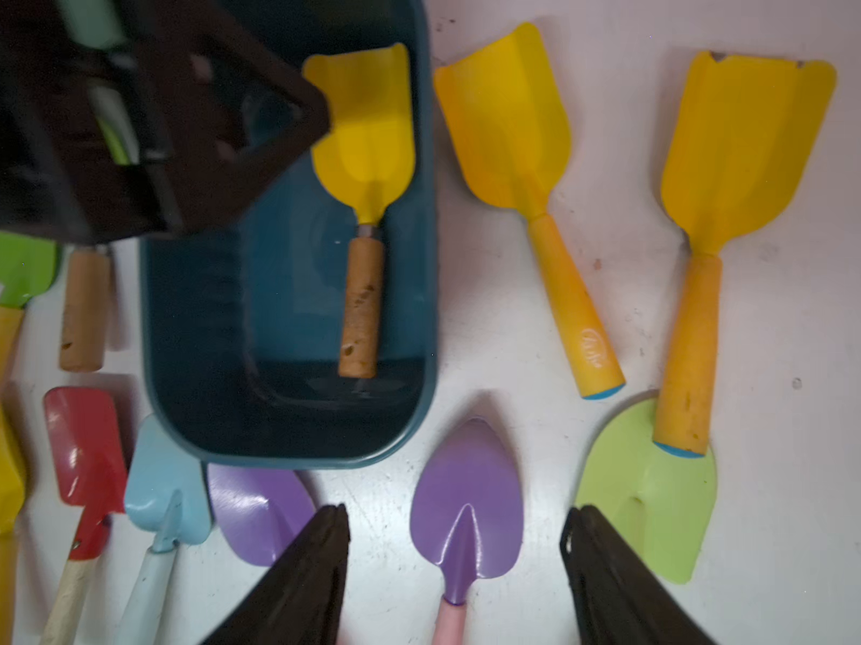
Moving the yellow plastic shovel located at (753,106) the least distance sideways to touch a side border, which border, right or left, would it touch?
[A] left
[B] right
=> [B]
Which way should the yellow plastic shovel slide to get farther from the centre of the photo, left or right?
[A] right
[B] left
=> [A]
